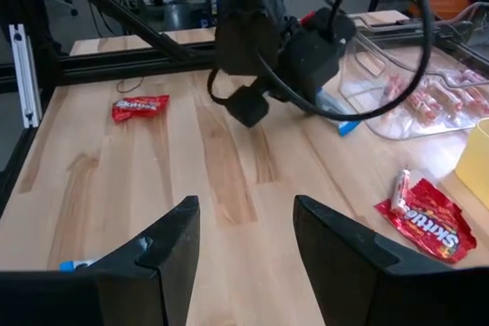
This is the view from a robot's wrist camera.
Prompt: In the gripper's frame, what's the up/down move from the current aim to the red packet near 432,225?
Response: 10.5 centimetres down

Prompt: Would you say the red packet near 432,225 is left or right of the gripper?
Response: right

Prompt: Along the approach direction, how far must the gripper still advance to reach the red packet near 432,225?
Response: 15.3 centimetres

